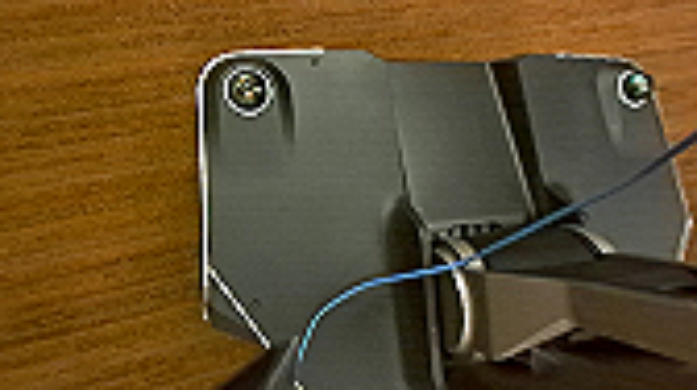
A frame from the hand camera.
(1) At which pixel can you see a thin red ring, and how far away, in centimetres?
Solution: not in view
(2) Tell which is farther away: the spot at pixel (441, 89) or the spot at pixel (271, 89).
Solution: spot at pixel (441, 89)
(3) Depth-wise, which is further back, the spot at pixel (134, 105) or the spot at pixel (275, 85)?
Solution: spot at pixel (134, 105)
